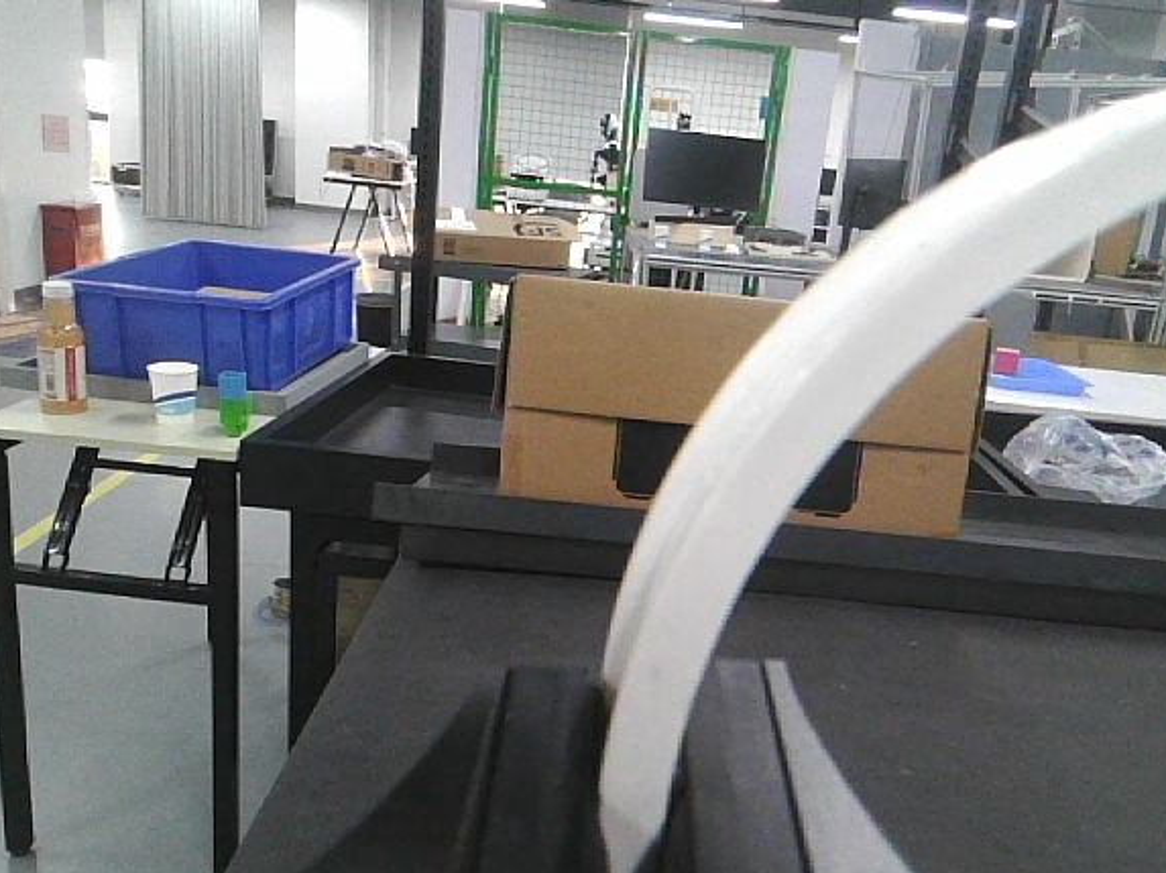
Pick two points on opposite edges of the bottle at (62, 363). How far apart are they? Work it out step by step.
Actual size ≈ 18.4 cm
Edge pixels: (62, 279), (62, 414)
Size in pixels = 414 - 279 = 135 px
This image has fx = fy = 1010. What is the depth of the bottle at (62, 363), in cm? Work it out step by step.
Distance = focal length · actual size / size in pixels = 1010 · 18.4 / 135 = 137.7 cm
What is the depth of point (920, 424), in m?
0.97
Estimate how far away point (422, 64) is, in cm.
182.3
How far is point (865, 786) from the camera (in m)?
0.72
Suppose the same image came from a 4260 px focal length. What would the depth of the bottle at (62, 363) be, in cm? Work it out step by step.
Distance = focal length · actual size / size in pixels = 4260 · 18.4 / 135 = 580.6 cm
